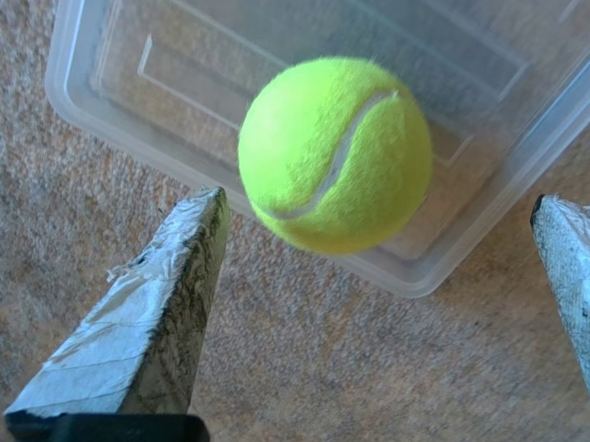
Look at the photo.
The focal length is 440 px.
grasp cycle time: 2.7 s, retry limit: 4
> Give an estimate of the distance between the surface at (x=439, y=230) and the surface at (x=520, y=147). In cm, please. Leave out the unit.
4.8
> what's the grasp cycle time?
2.7 s
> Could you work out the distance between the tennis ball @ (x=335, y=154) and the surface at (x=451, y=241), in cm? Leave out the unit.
9.4
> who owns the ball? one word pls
Unknown
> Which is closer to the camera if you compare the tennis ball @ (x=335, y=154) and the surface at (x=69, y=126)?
tennis ball @ (x=335, y=154)
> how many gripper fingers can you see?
There are two gripper fingers in view.
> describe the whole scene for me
A yellow-green tennis ball sits over the corner of a clear plastic container on a brownish, speckled carpet-like surface. Two worn, pale-wrapped gripper fingers reach in from the left and right, with the ball not yet held.
